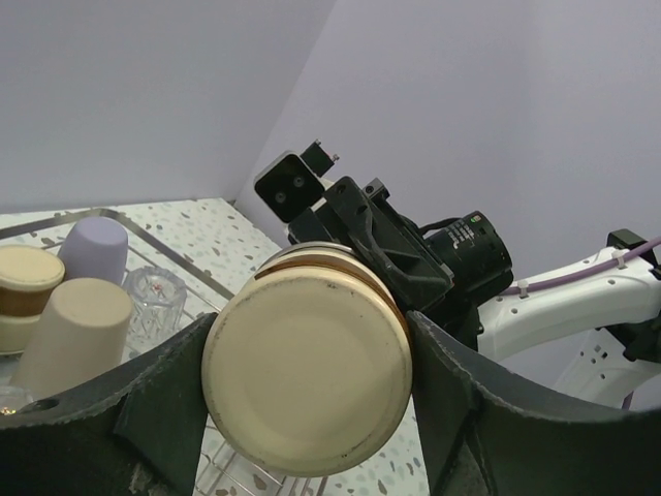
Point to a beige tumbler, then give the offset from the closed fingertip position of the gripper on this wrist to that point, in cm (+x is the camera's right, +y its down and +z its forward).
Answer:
(70, 336), offset (-19.8, 4.1, 16.0)

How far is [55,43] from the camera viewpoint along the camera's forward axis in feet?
1.62

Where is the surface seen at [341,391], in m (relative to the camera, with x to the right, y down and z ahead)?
(0.001, 0.042, 0.119)

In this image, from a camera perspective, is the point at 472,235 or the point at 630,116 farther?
the point at 630,116

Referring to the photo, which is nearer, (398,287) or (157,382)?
(157,382)

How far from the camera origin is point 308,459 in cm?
12.1

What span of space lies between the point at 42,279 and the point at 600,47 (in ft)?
2.85

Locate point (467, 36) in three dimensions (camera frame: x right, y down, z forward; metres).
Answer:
(0.249, -0.410, 0.762)

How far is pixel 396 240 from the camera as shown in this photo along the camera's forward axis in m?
0.25

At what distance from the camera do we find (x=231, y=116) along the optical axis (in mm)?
833

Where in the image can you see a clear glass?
[155, 295]

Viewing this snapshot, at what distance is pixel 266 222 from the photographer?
1.02 meters

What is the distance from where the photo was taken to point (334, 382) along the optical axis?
11.9 cm

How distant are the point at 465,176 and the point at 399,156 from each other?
145 mm

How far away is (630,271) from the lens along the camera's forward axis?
0.37 m

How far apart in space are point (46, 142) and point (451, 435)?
67.2cm

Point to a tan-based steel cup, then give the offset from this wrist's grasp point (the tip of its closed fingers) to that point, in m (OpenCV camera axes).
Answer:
[23,284], offset (-0.278, 0.006, 0.214)

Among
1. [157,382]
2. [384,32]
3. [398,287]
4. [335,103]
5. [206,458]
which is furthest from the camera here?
[335,103]

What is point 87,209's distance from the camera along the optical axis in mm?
677

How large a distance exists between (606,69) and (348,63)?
487mm

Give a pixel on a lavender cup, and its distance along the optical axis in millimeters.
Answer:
(93, 246), 426 millimeters
